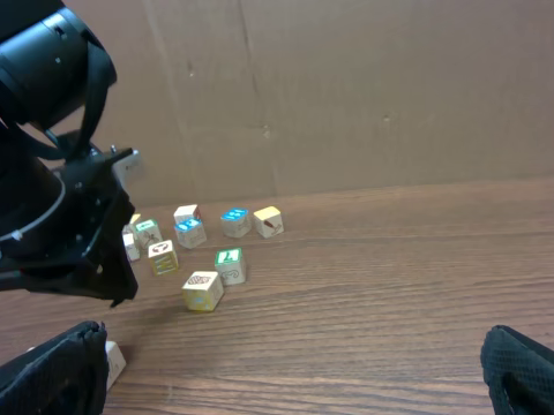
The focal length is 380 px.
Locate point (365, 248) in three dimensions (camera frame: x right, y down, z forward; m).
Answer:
(0.111, 0.051, 0.461)

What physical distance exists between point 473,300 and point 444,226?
5.65 inches

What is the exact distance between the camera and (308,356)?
32.5cm

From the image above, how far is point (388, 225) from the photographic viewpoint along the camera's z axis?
50.0cm

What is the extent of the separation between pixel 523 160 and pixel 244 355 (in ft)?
1.649

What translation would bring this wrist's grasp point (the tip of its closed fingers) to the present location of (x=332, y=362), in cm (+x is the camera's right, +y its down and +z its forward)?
(4.1, 9.7, 22.0)

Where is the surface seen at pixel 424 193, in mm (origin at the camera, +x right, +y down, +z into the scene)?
(229, -22, 567)

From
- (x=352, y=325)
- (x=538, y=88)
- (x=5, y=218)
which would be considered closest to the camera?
(x=5, y=218)

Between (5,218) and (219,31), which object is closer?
(5,218)

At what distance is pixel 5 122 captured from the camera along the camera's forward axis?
226 millimetres

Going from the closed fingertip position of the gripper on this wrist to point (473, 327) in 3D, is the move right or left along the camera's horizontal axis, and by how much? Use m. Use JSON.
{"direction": "right", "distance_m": 0.166}

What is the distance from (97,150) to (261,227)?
254 millimetres

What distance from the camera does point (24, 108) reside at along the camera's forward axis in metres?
0.217

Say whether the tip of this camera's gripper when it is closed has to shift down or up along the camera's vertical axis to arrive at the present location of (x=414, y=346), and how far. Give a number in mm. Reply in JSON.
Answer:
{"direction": "down", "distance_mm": 84}

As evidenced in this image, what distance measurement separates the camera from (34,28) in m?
0.216

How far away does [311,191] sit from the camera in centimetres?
64.5

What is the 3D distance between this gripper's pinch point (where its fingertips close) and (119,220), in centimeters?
22.8

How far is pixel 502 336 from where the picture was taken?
84 mm

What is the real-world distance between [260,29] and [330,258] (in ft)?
1.140

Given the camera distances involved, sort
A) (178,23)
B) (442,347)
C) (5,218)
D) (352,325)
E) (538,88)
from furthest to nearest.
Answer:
1. (178,23)
2. (538,88)
3. (352,325)
4. (442,347)
5. (5,218)

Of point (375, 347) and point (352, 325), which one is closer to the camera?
point (375, 347)

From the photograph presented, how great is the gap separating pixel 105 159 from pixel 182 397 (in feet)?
0.667

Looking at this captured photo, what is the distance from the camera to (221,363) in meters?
0.338

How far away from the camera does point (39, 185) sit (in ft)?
0.810

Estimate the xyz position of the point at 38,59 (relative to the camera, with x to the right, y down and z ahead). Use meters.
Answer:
(-0.131, -0.082, 0.215)

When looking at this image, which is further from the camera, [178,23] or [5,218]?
[178,23]

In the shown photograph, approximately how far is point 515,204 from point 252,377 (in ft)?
1.348
